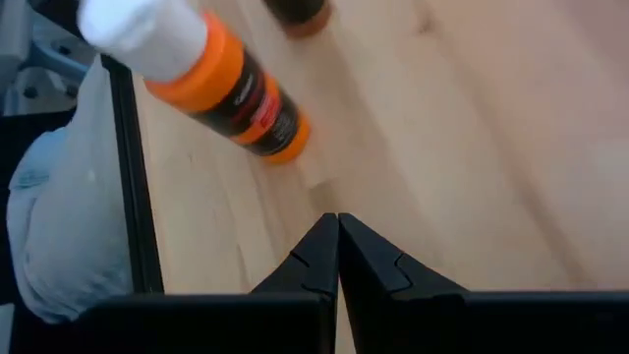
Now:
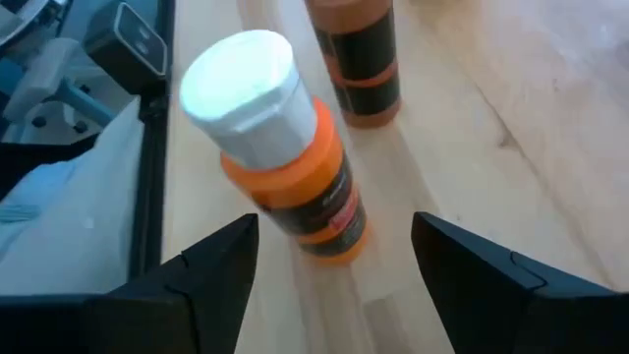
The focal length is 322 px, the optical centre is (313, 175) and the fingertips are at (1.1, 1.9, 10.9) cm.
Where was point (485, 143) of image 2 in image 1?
[407, 32]
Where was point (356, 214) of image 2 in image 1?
[283, 114]
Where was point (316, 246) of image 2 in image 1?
[254, 144]
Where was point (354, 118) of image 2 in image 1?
[289, 29]
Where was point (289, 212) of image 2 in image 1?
[211, 116]
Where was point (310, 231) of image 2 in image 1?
[239, 131]
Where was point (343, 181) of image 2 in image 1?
[252, 85]
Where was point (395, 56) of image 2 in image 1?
out of view
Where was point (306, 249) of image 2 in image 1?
[252, 151]
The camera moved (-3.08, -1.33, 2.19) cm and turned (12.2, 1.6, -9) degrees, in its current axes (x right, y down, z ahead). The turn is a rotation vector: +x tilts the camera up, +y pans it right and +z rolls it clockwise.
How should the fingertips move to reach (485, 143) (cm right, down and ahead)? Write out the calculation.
Match in image 1: (407, 32)
Lens distortion: small
Corrected for the turn = (407, 32) rotated by (-12.2, -1.6, 9) degrees = (406, 123)
Disparity in x = 406 - 485 = -79 px
Pixels from centre = 406 - 313 = 93 px
Depth = (focal length * move right - pixels from centre * move ahead) / disparity = (322 * (-3.08) - 93 * 2.19) / (-79) = (-991.76 - 203.67) / (-79) = -1195.43 / (-79) = 15.1 cm
Right of the camera = (x - centre x) * depth / focal length = (485 - 313) * 15.1 / 322 = 8.1 cm
Down from the camera = (y - centre y) * depth / focal length = (143 - 175) * 15.1 / 322 = -1.5 cm
Offset = (right, down, depth) - fingertips = (8.1, -1.5, 15.1) - (1.1, 1.9, 10.9) = (7.0, -3.4, 4.2) cm
Between the fingers? no
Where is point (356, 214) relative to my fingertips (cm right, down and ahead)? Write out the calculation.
Match in image 1: (283, 114)
Lens distortion: small
Corrected for the turn = (283, 114) rotated by (-12.2, -1.6, 9) degrees = (279, 178)
Disparity in x = 279 - 356 = -77 px
Pixels from centre = 279 - 313 = -34 px
Depth = (focal length * move right - pixels from centre * move ahead) / disparity = (322 * (-3.08) - (-34) * 2.19) / (-77) = (-991.76 - (-74.46)) / (-77) = -917.3 / (-77) = 11.9 cm
Right of the camera = (x - centre x) * depth / focal length = (356 - 313) * 11.9 / 322 = 1.6 cm
Down from the camera = (y - centre y) * depth / focal length = (214 - 175) * 11.9 / 322 = 1.4 cm
Offset = (right, down, depth) - fingertips = (1.6, 1.4, 11.9) - (1.1, 1.9, 10.9) = (0.5, -0.5, 1.0) cm
Between the fingers? maybe
